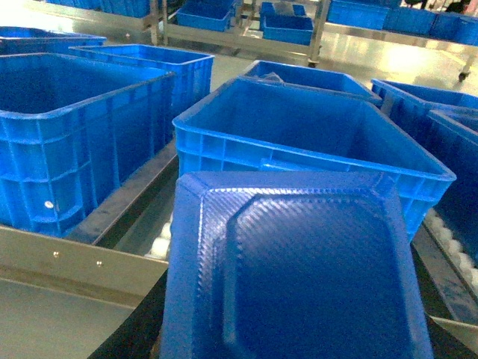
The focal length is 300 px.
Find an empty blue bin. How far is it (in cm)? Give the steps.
Position in the image: (225, 153)
Edges: (185, 112), (446, 186)
Apparent size = sqrt((446 - 185)^2 + (186 - 112)^2) = 271 px
True size ≈ 31.4 cm
Depth = focal length * true size / apparent size = 300 * 31.4 / 271 = 34.8 cm
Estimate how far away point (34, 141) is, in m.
0.32
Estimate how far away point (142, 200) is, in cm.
45.9
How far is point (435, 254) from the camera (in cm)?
44.5
